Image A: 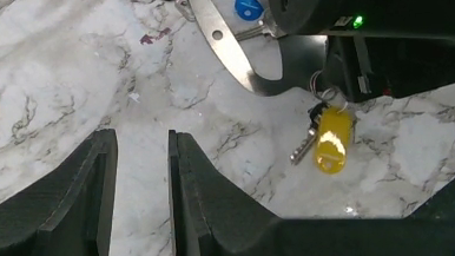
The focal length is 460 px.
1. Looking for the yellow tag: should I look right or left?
right
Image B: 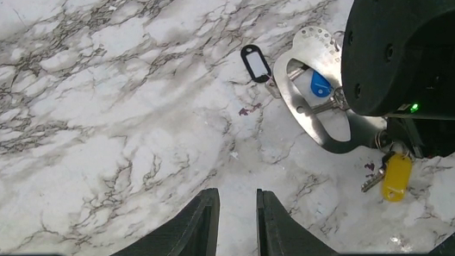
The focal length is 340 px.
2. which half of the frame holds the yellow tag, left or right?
right
